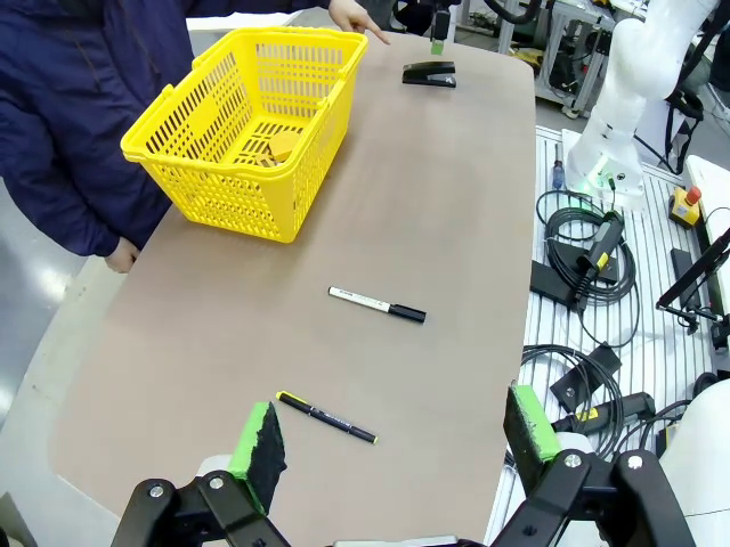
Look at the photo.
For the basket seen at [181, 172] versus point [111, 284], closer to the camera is the basket seen at [181, 172].
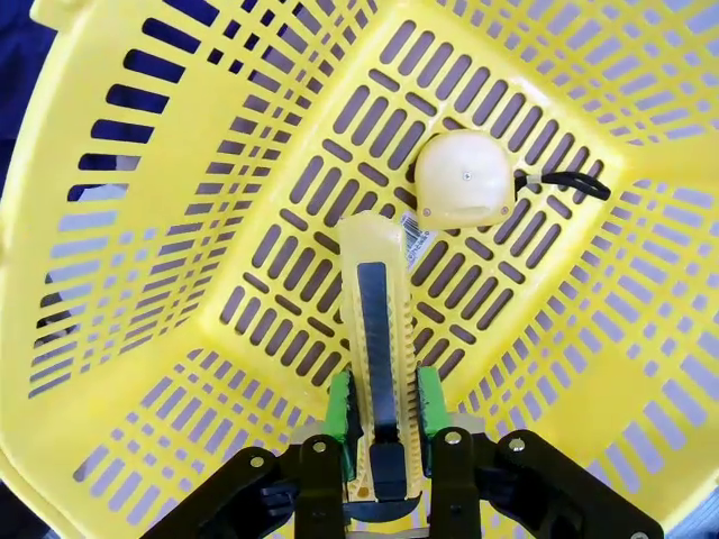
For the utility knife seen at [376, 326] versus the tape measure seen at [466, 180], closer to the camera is the utility knife.
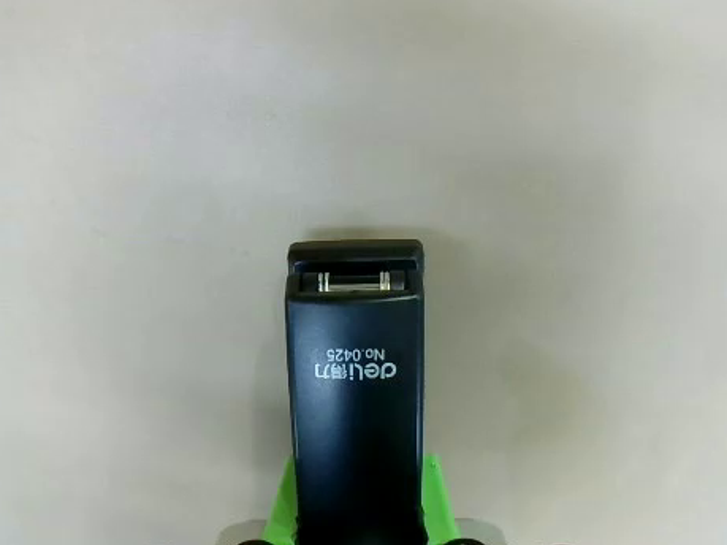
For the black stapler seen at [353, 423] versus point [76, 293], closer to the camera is the black stapler seen at [353, 423].
